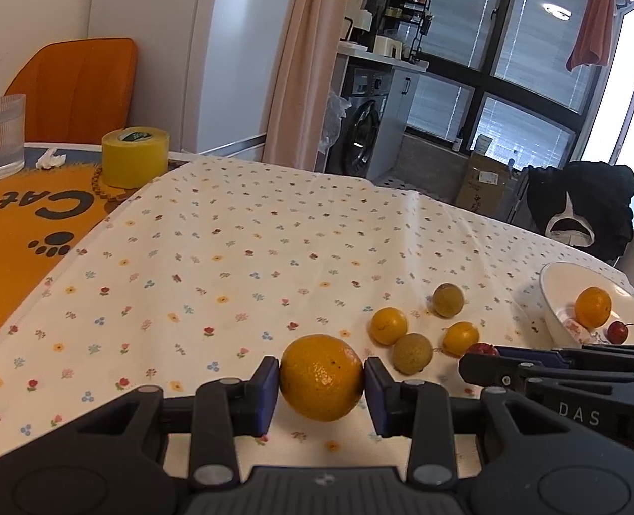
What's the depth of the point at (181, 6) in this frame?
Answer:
It's roughly 70.1 cm from the lens.
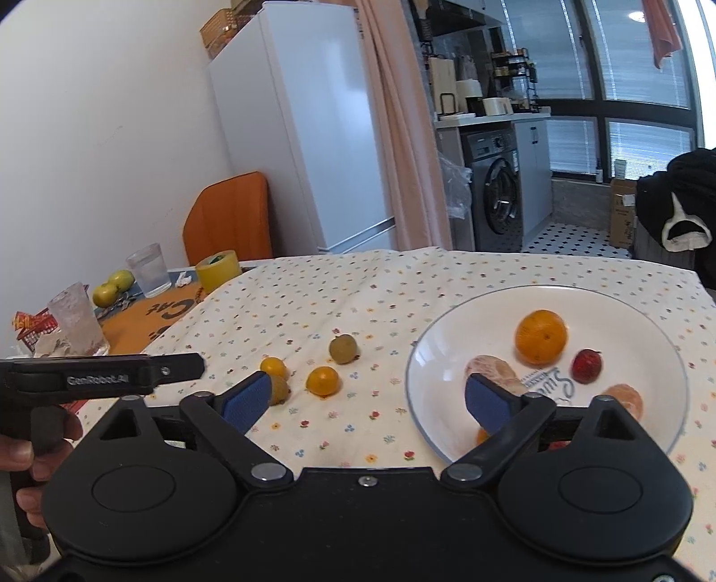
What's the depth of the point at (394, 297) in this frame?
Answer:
It's roughly 39.1 cm from the lens.
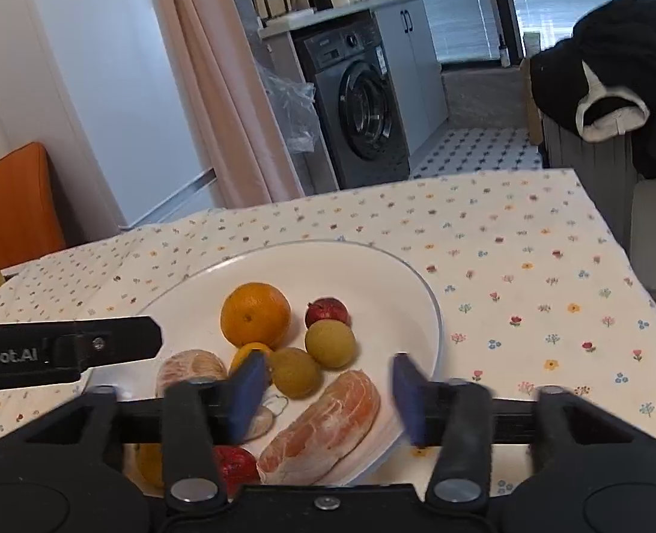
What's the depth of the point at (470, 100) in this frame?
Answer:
It's roughly 244.1 cm from the lens.
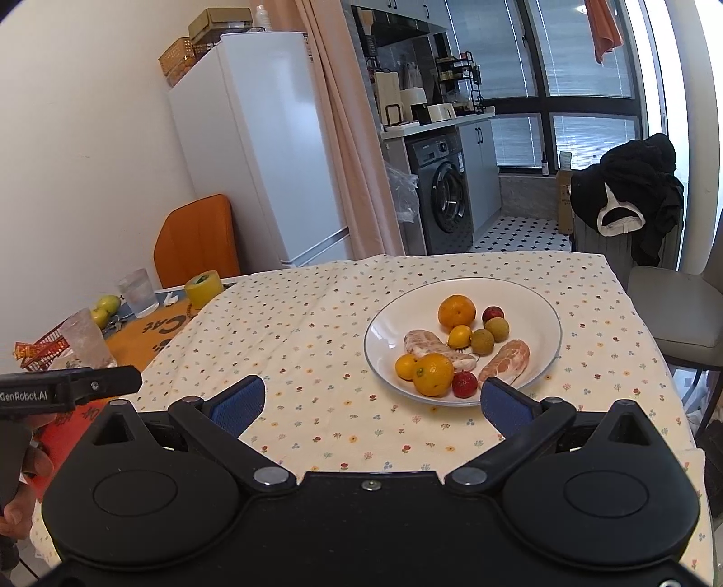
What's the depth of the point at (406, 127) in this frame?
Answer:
It's roughly 152.2 cm from the lens.
